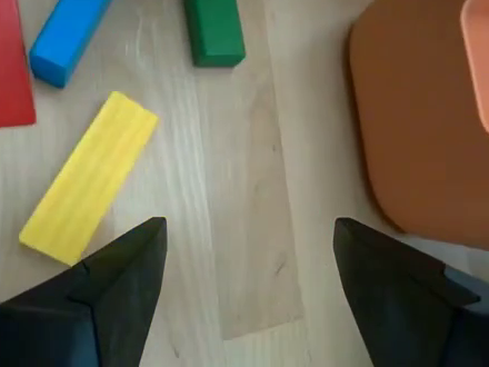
Leave the leftmost of the two items and take the other. Which one gets taken, the blue bar at (72,22) or the green bar at (208,21)?
Answer: the green bar
To move the yellow block at (57,232) toward the middle of the image, do I slide it left or right?
Answer: right
Counting pixel columns from the left edge, does the blue bar at (72,22) come after the middle column?
Answer: no
With sorted(objs, key=lambda o: o.x), would the yellow block at (57,232) appear before or after a detection at the image's centre column?
Answer: before
